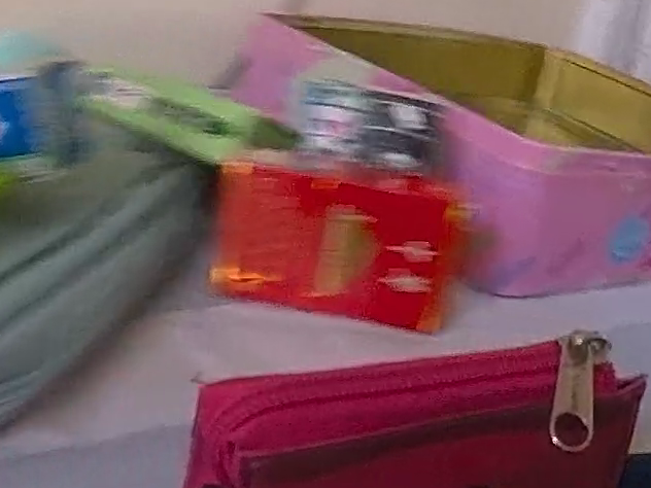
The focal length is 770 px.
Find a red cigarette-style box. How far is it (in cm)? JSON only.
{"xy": [324, 241], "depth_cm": 27.5}
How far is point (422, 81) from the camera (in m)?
0.606
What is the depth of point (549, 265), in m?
0.336
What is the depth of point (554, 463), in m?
0.140
